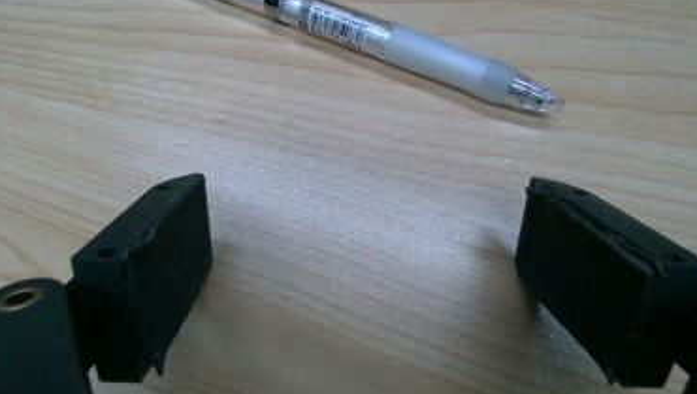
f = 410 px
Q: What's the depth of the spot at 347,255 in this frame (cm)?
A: Approx. 10.4 cm
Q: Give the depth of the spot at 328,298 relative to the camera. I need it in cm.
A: Approx. 9.9 cm
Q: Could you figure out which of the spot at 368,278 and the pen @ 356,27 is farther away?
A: The pen @ 356,27
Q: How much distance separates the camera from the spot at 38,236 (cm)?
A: Approx. 10.2 cm
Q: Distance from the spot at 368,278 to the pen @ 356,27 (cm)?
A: Approx. 7.6 cm
